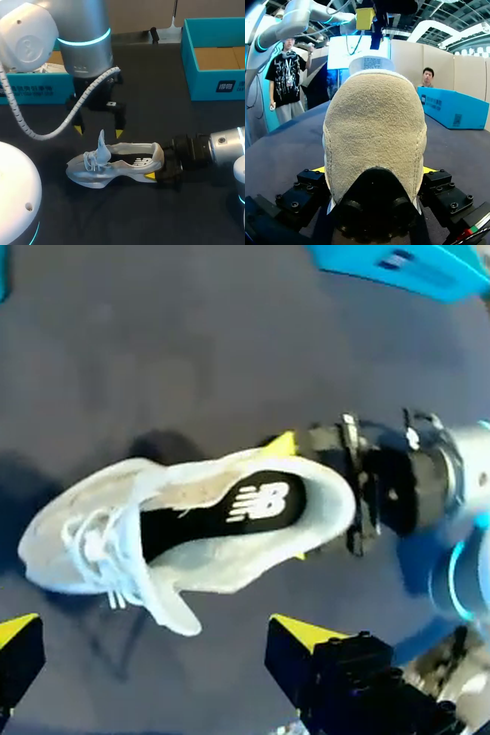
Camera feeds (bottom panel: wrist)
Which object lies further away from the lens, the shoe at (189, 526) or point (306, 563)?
Point (306, 563).
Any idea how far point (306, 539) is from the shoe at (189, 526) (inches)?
4.1 in.
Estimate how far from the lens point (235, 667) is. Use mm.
346 mm.
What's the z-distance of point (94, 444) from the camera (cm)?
27.6 cm.
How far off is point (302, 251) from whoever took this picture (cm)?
35.1 cm.
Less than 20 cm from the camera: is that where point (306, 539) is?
Nope.
